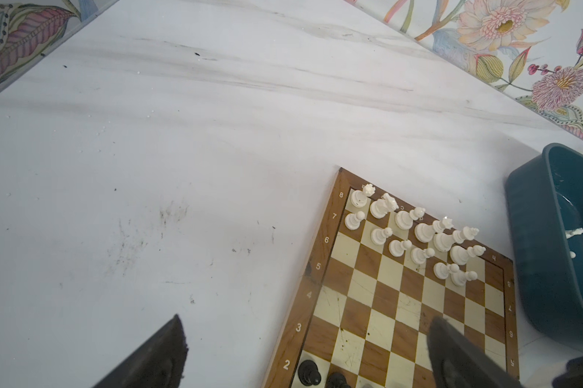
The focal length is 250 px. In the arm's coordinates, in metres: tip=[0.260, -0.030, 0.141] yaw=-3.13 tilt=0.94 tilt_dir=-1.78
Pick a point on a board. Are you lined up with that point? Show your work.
Board: at (397, 321)
Going straight down, the gripper lands at: (259, 325)
Gap right in the picture ≈ 0.126 m
Gap up in the picture ≈ 0.002 m
Picture right, in the arm's axes = (cos(yaw), sin(yaw)) = (cos(-3.13), sin(-3.13)) = (-1.000, -0.012)
Picture up, in the arm's axes = (-sin(yaw), cos(yaw)) = (0.012, -1.000)
Move = gap right × picture right + gap up × picture up = 0.126 × (-1.000, -0.012) + 0.002 × (0.012, -1.000) = (-0.126, -0.004) m
Target = tip + move = (0.260, -0.030) + (-0.126, -0.004) = (0.134, -0.034) m
Distance to move = √((-0.126)² + (-0.004)²) = 0.126 m
Lined up (within 0.02 m)? 0.126 ≥ 0.02, so no
